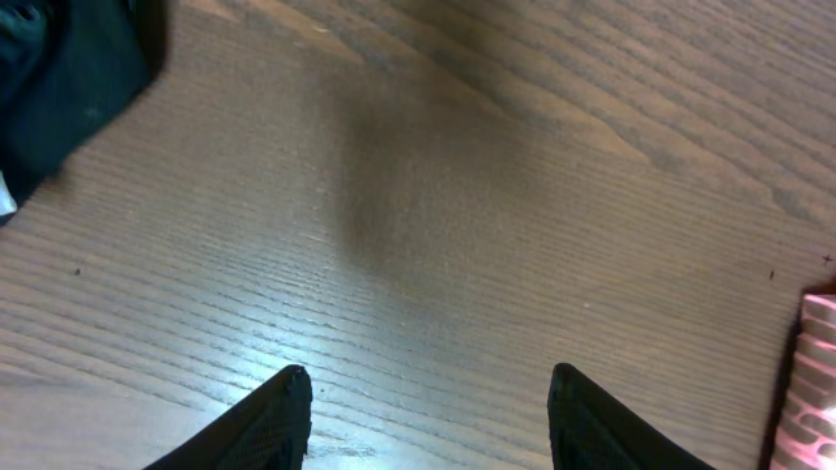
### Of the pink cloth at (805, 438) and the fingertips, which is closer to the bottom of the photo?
The pink cloth at (805, 438) is closer to the bottom edge than the fingertips.

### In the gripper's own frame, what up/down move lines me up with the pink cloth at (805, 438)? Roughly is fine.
Move the gripper 0.13 m down.

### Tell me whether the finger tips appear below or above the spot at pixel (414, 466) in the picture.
In the picture, the finger tips are above the spot at pixel (414, 466).

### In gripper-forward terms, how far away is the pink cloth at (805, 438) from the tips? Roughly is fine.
Looks like 0.09 m.

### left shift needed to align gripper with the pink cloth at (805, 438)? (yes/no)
no

